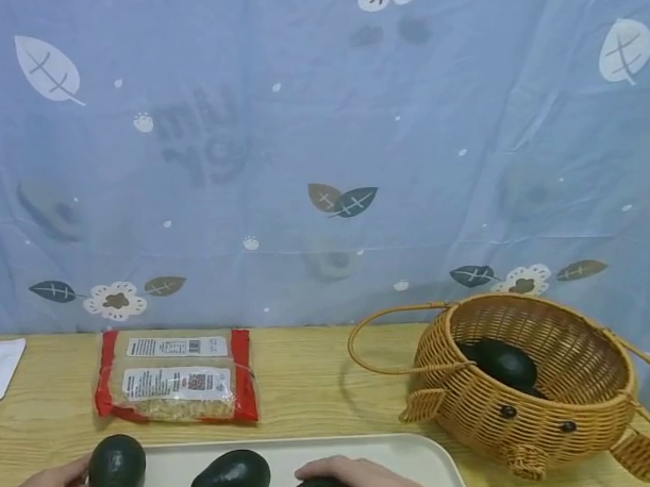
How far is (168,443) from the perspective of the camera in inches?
22.69

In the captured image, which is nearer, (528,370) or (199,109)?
(199,109)

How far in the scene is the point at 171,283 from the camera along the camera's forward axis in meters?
0.70

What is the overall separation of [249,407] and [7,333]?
1.350 feet

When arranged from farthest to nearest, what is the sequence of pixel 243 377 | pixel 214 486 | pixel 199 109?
pixel 243 377, pixel 199 109, pixel 214 486

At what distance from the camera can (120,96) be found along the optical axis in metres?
0.51

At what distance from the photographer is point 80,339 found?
2.354ft

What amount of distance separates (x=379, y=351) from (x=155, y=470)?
0.36m

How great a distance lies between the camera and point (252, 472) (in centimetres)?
51.8

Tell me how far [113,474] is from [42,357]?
28.3 cm

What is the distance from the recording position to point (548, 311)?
719 mm

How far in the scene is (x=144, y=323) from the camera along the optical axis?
29.04 inches

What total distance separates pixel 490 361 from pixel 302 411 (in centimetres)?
26.6

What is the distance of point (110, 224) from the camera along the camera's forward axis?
0.61 meters

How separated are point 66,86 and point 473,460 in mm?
664

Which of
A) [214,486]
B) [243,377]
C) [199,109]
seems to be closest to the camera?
[214,486]

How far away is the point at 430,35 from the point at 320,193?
0.722 ft

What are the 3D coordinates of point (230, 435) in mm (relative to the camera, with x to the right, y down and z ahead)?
(-120, 272, 614)

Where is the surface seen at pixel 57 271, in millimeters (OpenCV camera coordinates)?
(-374, 43, 642)

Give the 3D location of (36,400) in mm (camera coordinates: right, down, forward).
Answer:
(-383, 234, 599)

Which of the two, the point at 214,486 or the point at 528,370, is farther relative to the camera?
the point at 528,370

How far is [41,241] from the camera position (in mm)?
606
